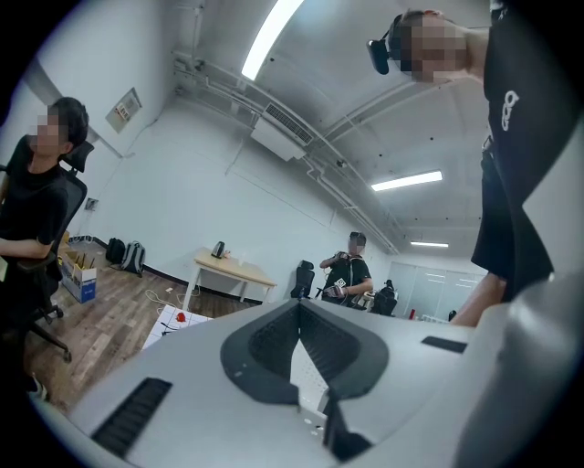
What depth does the camera see point [398, 164] at (centimeters)? Say it as you would aloud. two hundred thirty-six centimetres
Camera-to-point [409, 207] range (centimeters)? Say it as you would aloud. three hundred forty-three centimetres
What's the depth of point [246, 249] in this frame (centimeters)? Say it as you would aloud. two hundred forty-one centimetres
